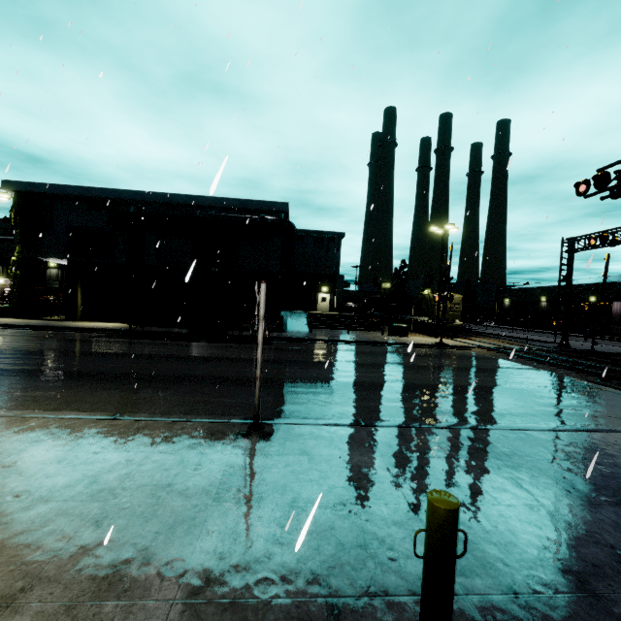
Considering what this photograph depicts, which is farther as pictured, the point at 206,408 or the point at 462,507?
the point at 206,408

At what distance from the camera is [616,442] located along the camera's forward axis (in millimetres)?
6367

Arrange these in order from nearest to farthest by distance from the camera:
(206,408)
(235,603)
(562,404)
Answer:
(235,603)
(206,408)
(562,404)

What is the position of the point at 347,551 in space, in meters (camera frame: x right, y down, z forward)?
(0.38, 2.46, 3.17)

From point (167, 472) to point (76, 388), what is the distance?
6.33 meters

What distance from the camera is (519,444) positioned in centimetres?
601

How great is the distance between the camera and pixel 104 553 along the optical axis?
298 cm

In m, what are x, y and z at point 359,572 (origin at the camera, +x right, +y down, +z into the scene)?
(0.46, 2.47, 2.92)

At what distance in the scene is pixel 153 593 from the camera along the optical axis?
2.61 metres

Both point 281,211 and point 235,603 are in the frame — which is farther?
point 281,211

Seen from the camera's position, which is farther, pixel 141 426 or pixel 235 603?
pixel 141 426

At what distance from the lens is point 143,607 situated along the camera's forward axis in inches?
97.9

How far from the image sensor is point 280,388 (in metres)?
9.93

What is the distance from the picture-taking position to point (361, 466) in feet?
16.0

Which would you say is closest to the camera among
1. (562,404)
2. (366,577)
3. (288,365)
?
(366,577)

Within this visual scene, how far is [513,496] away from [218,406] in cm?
637

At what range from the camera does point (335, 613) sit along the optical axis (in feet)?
8.29

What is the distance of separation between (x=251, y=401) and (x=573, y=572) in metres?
6.90

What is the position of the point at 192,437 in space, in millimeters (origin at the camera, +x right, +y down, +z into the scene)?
(-2112, 2268, 5562)

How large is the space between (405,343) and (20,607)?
873 inches

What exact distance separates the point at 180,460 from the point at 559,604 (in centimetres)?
464

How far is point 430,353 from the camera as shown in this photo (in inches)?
779

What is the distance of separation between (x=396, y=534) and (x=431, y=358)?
15557 millimetres
